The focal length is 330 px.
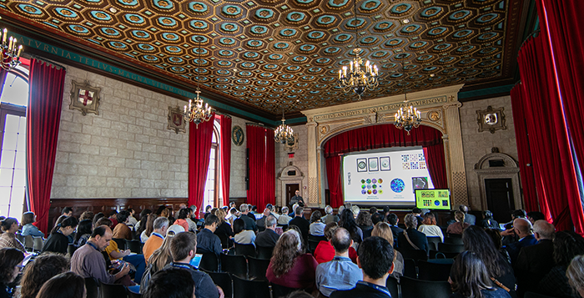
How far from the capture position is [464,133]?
476 inches

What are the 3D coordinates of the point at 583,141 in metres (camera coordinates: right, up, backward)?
(2.85, 0.08, -3.55)

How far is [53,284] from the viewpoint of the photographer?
1.36 meters

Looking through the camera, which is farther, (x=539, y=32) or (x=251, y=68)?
(x=251, y=68)

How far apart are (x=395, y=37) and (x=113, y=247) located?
25.1 ft

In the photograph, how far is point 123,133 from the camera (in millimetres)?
8988

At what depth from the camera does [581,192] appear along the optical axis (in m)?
4.62

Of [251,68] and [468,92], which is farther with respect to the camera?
[468,92]

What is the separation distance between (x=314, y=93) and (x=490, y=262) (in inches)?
412

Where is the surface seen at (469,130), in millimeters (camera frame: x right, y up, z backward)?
(6051, 653, -12038)

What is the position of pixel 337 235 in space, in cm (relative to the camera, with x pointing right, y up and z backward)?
(37, -74, -288)

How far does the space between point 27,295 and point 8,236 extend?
7.85 ft

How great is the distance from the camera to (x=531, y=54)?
6.76 m

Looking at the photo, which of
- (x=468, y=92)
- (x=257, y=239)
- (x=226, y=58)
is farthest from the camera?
(x=468, y=92)

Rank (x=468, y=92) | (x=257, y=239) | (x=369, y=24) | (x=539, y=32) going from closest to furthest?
(x=257, y=239)
(x=539, y=32)
(x=369, y=24)
(x=468, y=92)

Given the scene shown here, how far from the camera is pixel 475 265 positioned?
82.5 inches

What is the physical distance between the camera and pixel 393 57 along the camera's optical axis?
962 centimetres

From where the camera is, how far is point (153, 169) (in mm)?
9815

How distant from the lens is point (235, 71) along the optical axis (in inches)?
405

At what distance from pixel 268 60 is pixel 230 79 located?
207 cm

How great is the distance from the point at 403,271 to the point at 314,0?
16.9 ft

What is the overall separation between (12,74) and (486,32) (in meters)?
11.3

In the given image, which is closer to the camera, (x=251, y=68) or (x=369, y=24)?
(x=369, y=24)
